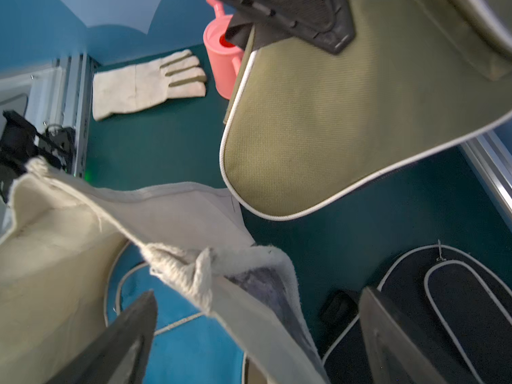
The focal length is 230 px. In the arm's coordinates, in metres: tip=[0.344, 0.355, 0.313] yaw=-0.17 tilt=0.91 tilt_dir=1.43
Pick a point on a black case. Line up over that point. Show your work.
Black case: pixel (470, 300)
Going straight down, the gripper lands at: (256, 299)
Gap right in the image: about 0.293 m
Gap up in the image: about 0.001 m
Image right, in the arm's axes = (cos(yaw), sin(yaw)) = (cos(-0.17), sin(-0.17)) = (0.986, -0.169)
Image up, in the arm's axes = (-sin(yaw), cos(yaw)) = (0.169, 0.986)
Move = gap right * image right + gap up * image up = 0.293 * (0.986, -0.169) + 0.001 * (0.169, 0.986) = (0.289, -0.049) m
New position = tip + move = (0.344, 0.355) + (0.289, -0.049) = (0.633, 0.306) m
Distance to move = sqrt(0.289^2 + (-0.049)^2) = 0.293 m
Lined up already (within 0.02 m)? 0.293 >= 0.02, so no
